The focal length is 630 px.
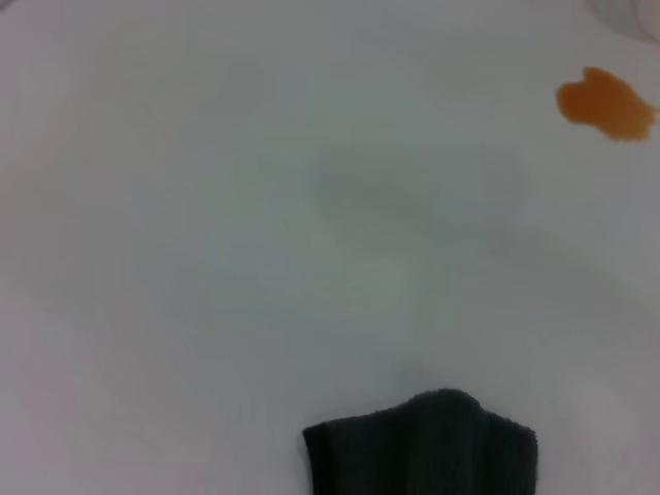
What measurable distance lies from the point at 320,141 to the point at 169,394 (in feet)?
0.47

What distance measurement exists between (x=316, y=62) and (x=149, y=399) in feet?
0.66

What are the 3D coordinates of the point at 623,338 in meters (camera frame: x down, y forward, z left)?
(0.037, 0.263, -0.124)

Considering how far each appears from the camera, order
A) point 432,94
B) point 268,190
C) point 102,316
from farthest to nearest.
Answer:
point 432,94
point 268,190
point 102,316

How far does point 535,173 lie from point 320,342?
13.9 centimetres

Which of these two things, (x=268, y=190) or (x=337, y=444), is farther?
(x=268, y=190)

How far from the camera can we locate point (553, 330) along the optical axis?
0.26 metres

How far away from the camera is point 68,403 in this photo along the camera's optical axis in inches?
9.57

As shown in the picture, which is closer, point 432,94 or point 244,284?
point 244,284

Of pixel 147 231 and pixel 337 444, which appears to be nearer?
pixel 337 444

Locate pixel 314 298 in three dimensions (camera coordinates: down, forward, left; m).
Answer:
(0.021, 0.270, 0.004)

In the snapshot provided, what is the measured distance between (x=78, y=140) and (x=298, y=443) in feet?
0.61

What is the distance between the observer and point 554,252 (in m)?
0.28

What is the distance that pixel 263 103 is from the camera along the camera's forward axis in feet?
1.08

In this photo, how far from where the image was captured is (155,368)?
0.824 feet

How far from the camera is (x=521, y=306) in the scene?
27.0cm

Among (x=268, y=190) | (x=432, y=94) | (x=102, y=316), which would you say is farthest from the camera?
(x=432, y=94)

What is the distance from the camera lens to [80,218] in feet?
0.95

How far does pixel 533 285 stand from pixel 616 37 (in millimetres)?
179

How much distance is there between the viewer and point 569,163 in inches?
12.29

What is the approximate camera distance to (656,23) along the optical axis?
0.36 metres

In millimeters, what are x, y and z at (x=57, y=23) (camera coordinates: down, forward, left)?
(-128, 358, 150)

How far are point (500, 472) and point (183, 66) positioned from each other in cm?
25.5
